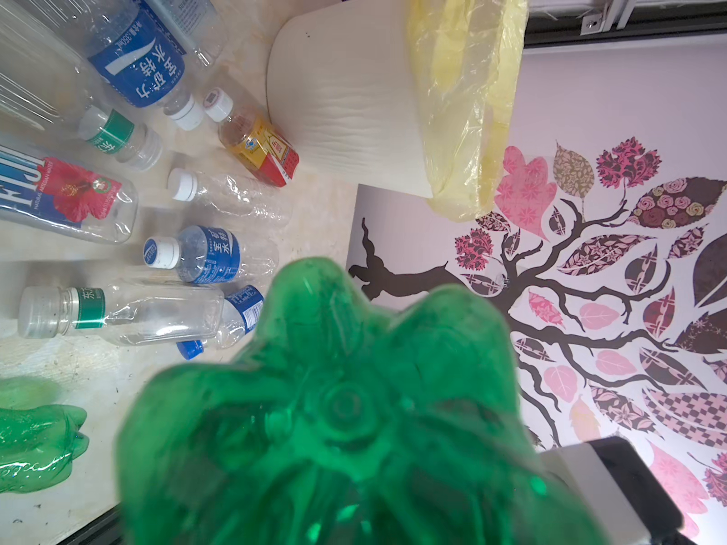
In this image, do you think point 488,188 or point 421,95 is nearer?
point 421,95

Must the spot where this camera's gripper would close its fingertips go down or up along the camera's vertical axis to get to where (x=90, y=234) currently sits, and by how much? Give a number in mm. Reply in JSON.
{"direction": "up", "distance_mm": 77}

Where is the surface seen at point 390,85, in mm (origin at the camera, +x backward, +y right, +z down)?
(-320, 28, -187)

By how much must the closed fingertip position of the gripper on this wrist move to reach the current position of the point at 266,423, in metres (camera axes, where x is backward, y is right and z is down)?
(0.035, -0.015, -0.019)

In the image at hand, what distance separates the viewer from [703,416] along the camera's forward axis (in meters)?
0.532

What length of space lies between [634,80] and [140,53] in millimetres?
731

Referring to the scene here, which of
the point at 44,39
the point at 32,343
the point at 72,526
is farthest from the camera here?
the point at 72,526

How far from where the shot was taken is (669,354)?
544 mm

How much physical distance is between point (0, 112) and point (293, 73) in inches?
11.32

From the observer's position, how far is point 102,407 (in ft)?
1.069

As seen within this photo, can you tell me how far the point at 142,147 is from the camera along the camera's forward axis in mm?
260

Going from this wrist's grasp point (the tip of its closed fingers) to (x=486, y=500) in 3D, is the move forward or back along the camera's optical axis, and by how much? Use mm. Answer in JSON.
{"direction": "back", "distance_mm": 38}

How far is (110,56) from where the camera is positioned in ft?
0.723

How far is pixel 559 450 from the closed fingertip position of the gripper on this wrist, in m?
0.093

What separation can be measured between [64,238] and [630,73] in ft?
2.745

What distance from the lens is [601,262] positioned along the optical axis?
1.889 feet

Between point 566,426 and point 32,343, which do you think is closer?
point 32,343

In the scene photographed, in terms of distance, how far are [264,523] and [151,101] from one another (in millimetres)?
314

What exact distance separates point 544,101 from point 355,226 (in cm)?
47.1

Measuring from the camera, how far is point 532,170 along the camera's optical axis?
2.007 feet

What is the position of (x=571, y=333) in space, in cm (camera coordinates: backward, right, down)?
(-60.6, 39.6, 10.8)

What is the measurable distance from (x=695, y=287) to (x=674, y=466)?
11.34 inches

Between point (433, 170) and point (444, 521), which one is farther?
point (433, 170)

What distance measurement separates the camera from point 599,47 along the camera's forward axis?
0.545 metres

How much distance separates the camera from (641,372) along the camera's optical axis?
22.17 inches

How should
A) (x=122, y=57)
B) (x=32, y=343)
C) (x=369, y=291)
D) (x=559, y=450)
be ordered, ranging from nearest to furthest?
1. (x=559, y=450)
2. (x=122, y=57)
3. (x=32, y=343)
4. (x=369, y=291)

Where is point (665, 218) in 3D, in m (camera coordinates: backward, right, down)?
(-0.532, 0.509, -0.086)
